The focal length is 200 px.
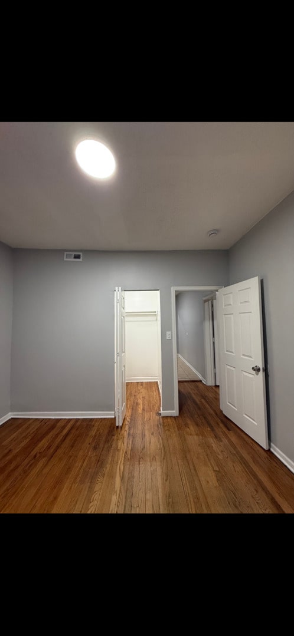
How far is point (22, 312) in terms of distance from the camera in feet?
9.78

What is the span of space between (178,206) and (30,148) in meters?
1.20

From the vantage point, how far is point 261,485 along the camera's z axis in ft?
5.24

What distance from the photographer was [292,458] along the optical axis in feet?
5.87

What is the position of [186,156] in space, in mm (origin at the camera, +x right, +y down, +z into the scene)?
(258, -1063, 1307)

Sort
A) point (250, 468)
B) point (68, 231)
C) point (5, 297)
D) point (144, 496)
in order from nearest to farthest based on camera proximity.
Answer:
point (144, 496) → point (250, 468) → point (68, 231) → point (5, 297)

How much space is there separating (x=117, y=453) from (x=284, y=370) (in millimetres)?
1849

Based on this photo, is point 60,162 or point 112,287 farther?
point 112,287

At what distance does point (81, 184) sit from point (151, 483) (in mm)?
2460

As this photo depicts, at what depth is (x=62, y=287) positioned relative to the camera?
2997 millimetres

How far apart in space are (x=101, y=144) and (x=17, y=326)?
2.70 metres

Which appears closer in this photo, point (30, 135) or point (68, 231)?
point (30, 135)

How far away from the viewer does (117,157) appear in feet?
4.25

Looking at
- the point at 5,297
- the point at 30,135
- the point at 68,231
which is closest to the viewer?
the point at 30,135

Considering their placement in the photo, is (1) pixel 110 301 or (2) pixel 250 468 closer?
(2) pixel 250 468

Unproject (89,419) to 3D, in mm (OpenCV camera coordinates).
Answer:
(-826, 1465, 2858)

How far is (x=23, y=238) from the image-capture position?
103 inches

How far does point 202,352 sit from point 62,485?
12.5 feet

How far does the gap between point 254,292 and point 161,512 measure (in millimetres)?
2124

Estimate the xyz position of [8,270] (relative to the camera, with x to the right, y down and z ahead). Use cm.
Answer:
(-201, -69, 289)

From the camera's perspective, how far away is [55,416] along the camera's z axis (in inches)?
115

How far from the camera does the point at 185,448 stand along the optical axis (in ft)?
6.94

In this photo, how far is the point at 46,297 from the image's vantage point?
3.00 m
